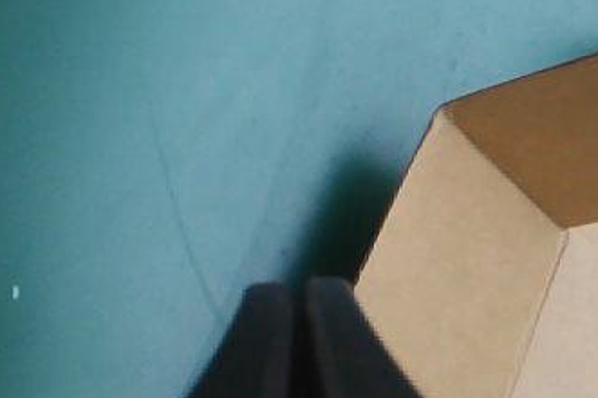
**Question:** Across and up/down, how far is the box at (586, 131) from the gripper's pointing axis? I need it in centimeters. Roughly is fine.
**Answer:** 11 centimeters right and 5 centimeters down

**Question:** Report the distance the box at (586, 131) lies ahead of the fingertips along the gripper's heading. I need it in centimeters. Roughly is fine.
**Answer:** Roughly 20 centimeters

